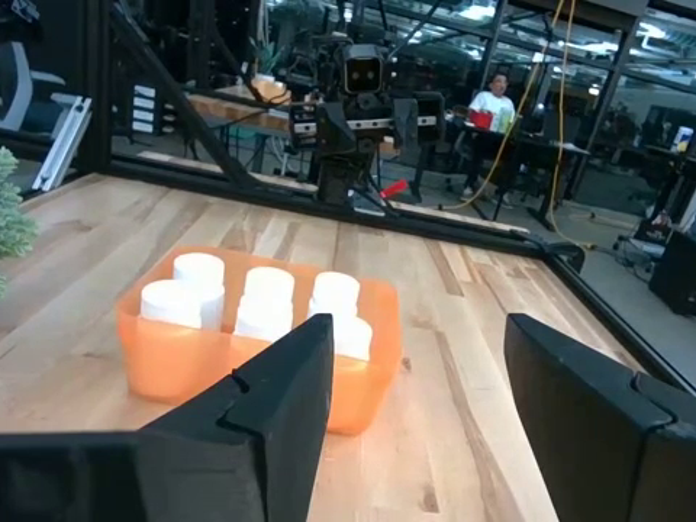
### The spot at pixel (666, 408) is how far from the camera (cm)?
Roughly 6.1 centimetres.

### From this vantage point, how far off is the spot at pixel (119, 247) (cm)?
Roughly 52.6 centimetres.

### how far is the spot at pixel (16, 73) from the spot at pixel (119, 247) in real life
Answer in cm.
Roughly 40.3 centimetres.

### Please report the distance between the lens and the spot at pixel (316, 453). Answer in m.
Roughly 0.090 metres.

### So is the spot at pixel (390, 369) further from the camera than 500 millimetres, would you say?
Nope.

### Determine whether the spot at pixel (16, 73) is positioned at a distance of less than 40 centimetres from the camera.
Nope.

